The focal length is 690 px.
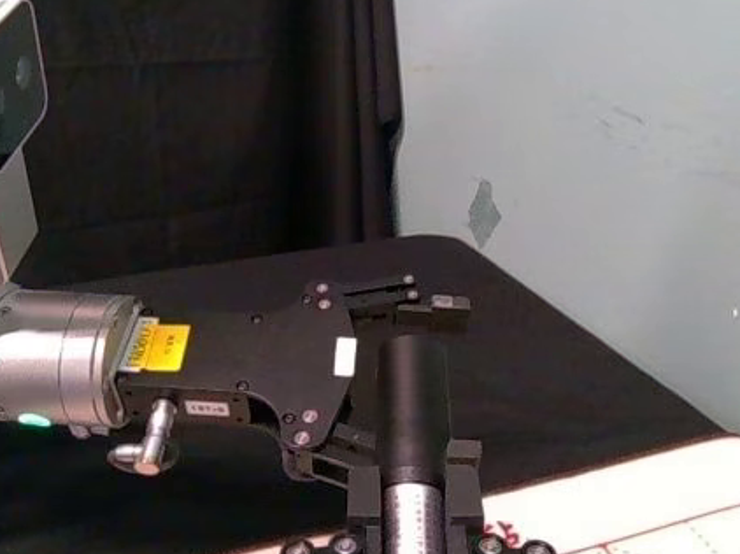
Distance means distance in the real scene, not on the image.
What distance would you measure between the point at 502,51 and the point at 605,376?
12.64 inches

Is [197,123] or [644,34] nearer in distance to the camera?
[644,34]

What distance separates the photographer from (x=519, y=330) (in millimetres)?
559

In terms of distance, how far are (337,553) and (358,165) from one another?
75.8 centimetres

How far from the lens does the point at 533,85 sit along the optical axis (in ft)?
1.975

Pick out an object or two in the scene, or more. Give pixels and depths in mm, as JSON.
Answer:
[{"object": "marker", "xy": [411, 453], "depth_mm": 162}]

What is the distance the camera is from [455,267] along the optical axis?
67.4 cm

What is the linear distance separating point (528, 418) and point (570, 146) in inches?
9.41

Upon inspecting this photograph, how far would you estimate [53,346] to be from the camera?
0.920 feet

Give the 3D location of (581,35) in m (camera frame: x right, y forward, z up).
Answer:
(0.167, 0.535, 0.190)

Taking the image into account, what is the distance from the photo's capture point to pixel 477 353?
531 millimetres

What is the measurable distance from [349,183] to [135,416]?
24.10 inches

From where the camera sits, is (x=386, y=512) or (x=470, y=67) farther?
(x=470, y=67)

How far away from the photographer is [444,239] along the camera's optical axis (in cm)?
73.9

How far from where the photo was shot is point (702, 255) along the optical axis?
0.458 metres

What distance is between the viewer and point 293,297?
2.075 feet

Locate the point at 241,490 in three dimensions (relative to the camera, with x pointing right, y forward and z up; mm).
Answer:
(-73, 394, -121)

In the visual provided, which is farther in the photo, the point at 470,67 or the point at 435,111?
the point at 435,111
